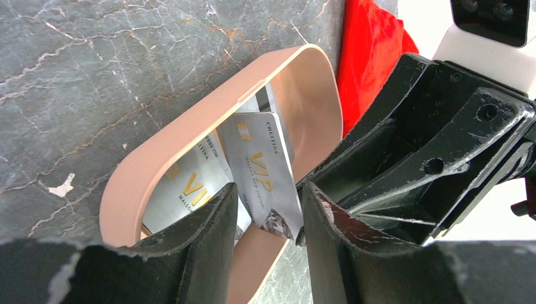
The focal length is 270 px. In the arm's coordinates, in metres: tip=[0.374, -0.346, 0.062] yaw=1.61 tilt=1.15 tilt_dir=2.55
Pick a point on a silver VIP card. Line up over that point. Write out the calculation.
Silver VIP card: at (250, 132)
Going straight down, the gripper lands at: (208, 179)
Offset right in the picture ≈ 0.002 m
Offset up in the picture ≈ 0.030 m
Picture right, in the arm's axes = (cos(yaw), sin(yaw)) = (cos(1.61), sin(1.61)) = (-0.039, 0.999)
Picture up, in the arm's axes = (-sin(yaw), cos(yaw)) = (-0.999, -0.039)
Move = offset right * picture right + offset up * picture up = 0.002 * (-0.039, 0.999) + 0.030 * (-0.999, -0.039) = (-0.030, 0.001) m
Goal = tip + move = (0.374, -0.346) + (-0.030, 0.001) = (0.344, -0.345) m
Length of the move = sqrt((-0.030)^2 + 0.001^2) = 0.030 m
Already lined up (within 0.02 m)? 0.030 >= 0.02, so no
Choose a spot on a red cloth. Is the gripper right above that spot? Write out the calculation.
Red cloth: at (377, 40)
Going straight down, the gripper lands at: (208, 179)
Offset right in the picture ≈ 0.273 m
Offset up in the picture ≈ 0.158 m
Picture right, in the arm's axes = (cos(yaw), sin(yaw)) = (cos(1.61), sin(1.61)) = (-0.039, 0.999)
Picture up, in the arm's axes = (-sin(yaw), cos(yaw)) = (-0.999, -0.039)
Move = offset right * picture right + offset up * picture up = 0.273 * (-0.039, 0.999) + 0.158 * (-0.999, -0.039) = (-0.168, 0.267) m
Goal = tip + move = (0.374, -0.346) + (-0.168, 0.267) = (0.206, -0.079) m
Length of the move = sqrt((-0.168)^2 + 0.267^2) = 0.315 m
Lined up (within 0.02 m)? 0.315 >= 0.02, so no
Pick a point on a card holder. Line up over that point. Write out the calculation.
Card holder: at (310, 101)
Going straight down, the gripper lands at: (208, 179)
Offset right in the picture ≈ 0.096 m
Offset up in the picture ≈ 0.058 m
Picture right, in the arm's axes = (cos(yaw), sin(yaw)) = (cos(1.61), sin(1.61)) = (-0.039, 0.999)
Picture up, in the arm's axes = (-sin(yaw), cos(yaw)) = (-0.999, -0.039)
Move = offset right * picture right + offset up * picture up = 0.096 * (-0.039, 0.999) + 0.058 * (-0.999, -0.039) = (-0.062, 0.094) m
Goal = tip + move = (0.374, -0.346) + (-0.062, 0.094) = (0.312, -0.252) m
Length of the move = sqrt((-0.062)^2 + 0.094^2) = 0.113 m
Already lined up (within 0.02 m)? 0.113 >= 0.02, so no
